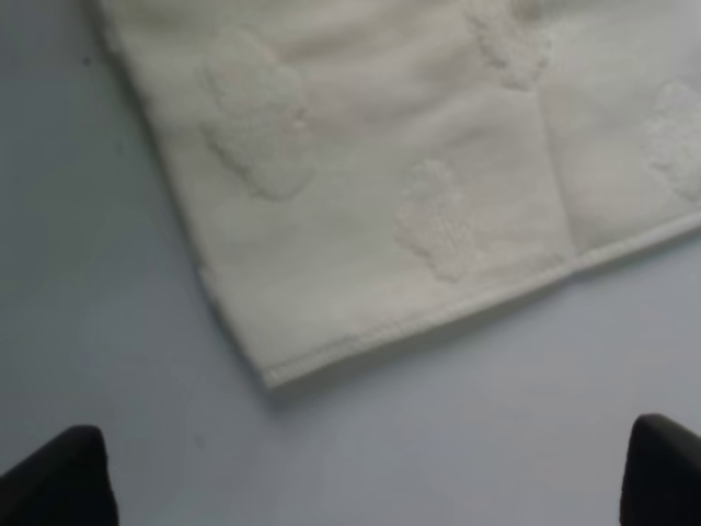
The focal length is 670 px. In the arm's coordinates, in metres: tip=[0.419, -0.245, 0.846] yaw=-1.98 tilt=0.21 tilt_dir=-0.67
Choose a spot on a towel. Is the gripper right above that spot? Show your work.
Towel: at (390, 167)
Spot straight below the gripper: (333, 304)
Gap right in the picture ≈ 0.020 m
Gap up in the picture ≈ 0.042 m
Picture right, in the arm's axes = (cos(yaw), sin(yaw)) = (cos(-1.98), sin(-1.98)) = (-0.398, -0.917)
Picture up, in the arm's axes = (-sin(yaw), cos(yaw)) = (0.917, -0.398)
Move = gap right · picture right + gap up · picture up = 0.020 · (-0.398, -0.917) + 0.042 · (0.917, -0.398) = (0.031, -0.035) m
New position = tip + move = (0.419, -0.245) + (0.031, -0.035) = (0.450, -0.280) m
Distance to move = √(0.031² + (-0.035)²) = 0.047 m
Lined up (within 0.02 m)? 0.047 ≥ 0.02, so no
